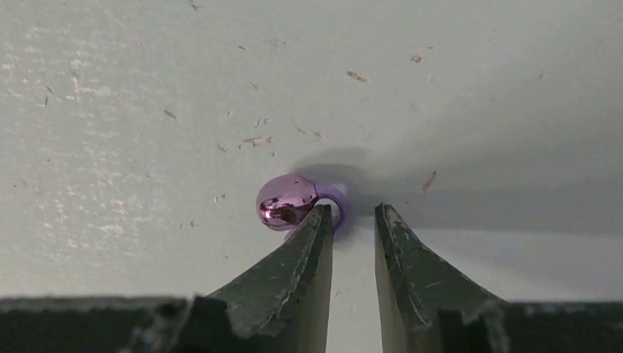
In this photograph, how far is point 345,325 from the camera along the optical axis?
0.173 m

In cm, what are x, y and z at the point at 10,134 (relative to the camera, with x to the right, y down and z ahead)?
(-10.7, -1.5, 18.2)

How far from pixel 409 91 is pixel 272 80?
4.0 cm

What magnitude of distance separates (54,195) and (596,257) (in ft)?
0.612

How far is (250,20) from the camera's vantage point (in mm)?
137

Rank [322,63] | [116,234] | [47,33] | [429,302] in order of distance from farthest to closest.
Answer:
[116,234], [47,33], [322,63], [429,302]

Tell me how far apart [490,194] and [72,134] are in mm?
140

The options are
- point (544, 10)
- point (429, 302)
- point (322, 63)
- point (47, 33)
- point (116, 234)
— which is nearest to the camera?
point (429, 302)

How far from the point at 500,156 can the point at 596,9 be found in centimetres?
4.4

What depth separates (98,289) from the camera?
0.203 meters

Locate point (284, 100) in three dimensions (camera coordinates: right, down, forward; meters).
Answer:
(-0.008, -0.022, 0.144)

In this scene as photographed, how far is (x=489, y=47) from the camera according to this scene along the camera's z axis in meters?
0.120

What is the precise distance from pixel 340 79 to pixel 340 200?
0.038 m

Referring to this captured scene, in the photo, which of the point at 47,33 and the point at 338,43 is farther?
the point at 47,33

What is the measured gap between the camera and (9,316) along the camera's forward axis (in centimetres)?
3.6

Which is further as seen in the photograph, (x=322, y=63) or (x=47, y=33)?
(x=47, y=33)

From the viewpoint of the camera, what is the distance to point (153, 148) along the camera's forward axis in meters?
0.166

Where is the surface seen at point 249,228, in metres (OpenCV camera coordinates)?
(-0.020, 0.017, 0.168)

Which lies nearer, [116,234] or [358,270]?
[358,270]

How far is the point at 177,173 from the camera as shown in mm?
167

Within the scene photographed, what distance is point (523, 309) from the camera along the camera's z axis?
0.033m

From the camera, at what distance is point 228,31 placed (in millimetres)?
140

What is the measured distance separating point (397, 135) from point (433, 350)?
3.79 inches
